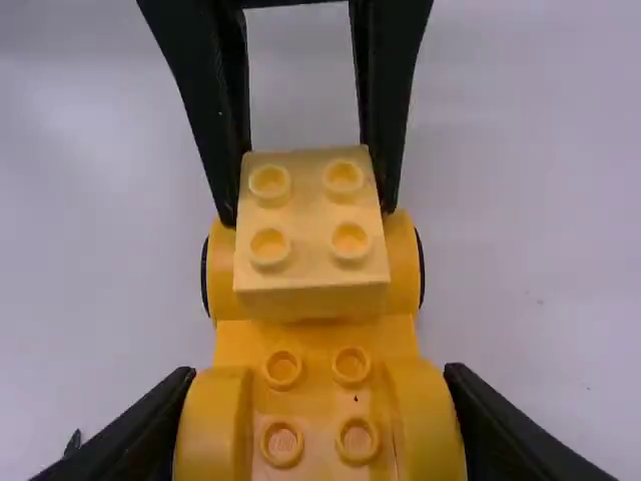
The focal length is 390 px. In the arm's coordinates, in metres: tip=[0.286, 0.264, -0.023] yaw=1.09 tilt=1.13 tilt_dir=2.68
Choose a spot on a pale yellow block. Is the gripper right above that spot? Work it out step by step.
Pale yellow block: pixel (311, 225)
Going straight down, the gripper lands at: (324, 389)
Offset right in the image ≈ -0.001 m
Offset up in the image ≈ 0.026 m
Image right, in the arm's axes = (cos(yaw), sin(yaw)) = (cos(1.09), sin(1.09)) = (0.462, 0.887)
Image up, in the arm's axes = (-sin(yaw), cos(yaw)) = (-0.887, 0.462)
Move = offset right × image right + offset up × image up = -0.001 × (0.462, 0.887) + 0.026 × (-0.887, 0.462) = (-0.024, 0.011) m
Target = tip + move = (0.286, 0.264) + (-0.024, 0.011) = (0.262, 0.275) m
Distance to move = √((-0.024)² + 0.011²) = 0.026 m
Lined up (within 0.02 m)? 0.026 ≥ 0.02, so no
